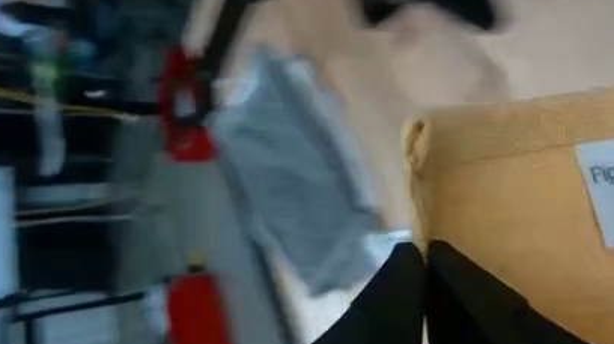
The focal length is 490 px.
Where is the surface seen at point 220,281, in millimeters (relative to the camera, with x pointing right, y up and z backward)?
(-514, -668, -3016)

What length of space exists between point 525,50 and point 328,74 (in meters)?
0.252

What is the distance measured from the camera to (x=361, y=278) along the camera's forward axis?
54.0 centimetres

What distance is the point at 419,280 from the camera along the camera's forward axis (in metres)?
0.083

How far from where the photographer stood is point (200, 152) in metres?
3.050

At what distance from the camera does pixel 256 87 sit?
58.3 centimetres

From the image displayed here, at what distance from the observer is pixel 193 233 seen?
342.8 centimetres

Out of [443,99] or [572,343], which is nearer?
[572,343]

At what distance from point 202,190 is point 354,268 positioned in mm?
2837

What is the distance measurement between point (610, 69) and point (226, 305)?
2.862 metres

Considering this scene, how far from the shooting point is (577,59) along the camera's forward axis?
1.074ft

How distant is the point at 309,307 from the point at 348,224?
0.181 meters

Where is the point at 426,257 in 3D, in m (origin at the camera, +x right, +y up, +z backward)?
(0.024, -0.017, -0.095)

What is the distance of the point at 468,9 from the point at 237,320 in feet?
9.167

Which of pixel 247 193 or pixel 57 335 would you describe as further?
pixel 57 335

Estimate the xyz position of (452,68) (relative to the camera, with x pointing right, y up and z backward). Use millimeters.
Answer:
(132, 94, -430)

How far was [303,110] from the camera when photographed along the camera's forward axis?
548mm

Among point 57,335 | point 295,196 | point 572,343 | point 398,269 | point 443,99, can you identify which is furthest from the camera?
point 57,335

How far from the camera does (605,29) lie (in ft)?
1.018

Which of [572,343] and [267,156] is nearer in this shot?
[572,343]

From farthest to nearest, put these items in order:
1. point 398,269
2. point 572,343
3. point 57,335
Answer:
point 57,335
point 398,269
point 572,343

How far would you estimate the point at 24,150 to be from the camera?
444.3 centimetres

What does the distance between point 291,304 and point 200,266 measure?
274.5cm
